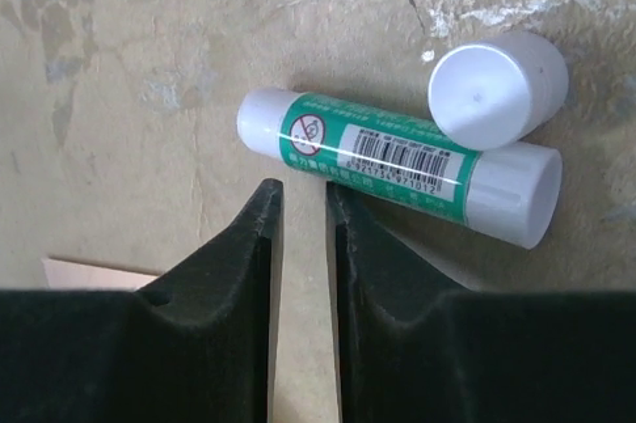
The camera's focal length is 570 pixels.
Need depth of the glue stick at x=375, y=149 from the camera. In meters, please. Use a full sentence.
From the lens, the glue stick at x=375, y=149 is about 0.119 m away.
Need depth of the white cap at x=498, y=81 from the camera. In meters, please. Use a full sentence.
From the lens, the white cap at x=498, y=81 is about 0.097 m away.
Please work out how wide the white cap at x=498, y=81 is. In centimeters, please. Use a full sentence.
The physical width of the white cap at x=498, y=81 comes out to 1.8 cm.
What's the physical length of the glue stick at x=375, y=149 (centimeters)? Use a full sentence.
The physical length of the glue stick at x=375, y=149 comes to roughly 7.5 cm.
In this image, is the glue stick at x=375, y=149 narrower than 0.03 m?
yep
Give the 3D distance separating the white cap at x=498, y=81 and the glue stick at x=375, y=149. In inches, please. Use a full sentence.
Measured in 3D, the distance from the white cap at x=498, y=81 to the glue stick at x=375, y=149 is 1.2 in.
